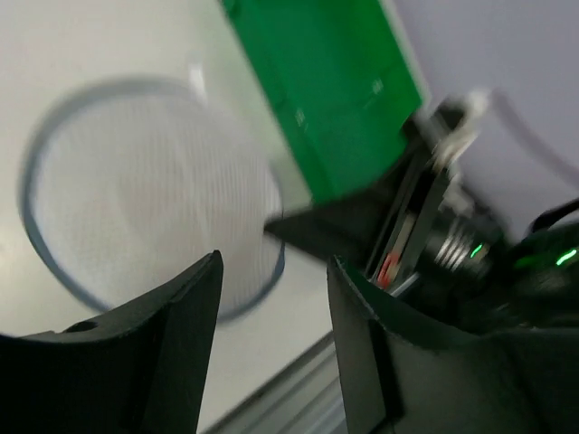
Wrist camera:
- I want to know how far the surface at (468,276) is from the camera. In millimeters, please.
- I'd say 238 mm.
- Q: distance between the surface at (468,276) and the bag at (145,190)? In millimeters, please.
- Looks like 213 mm.
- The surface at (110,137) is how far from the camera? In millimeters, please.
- 196 mm or so.
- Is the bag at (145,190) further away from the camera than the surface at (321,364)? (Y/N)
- N
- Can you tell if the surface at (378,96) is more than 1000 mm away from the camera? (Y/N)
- N
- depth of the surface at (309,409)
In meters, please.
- 0.422 m or so.
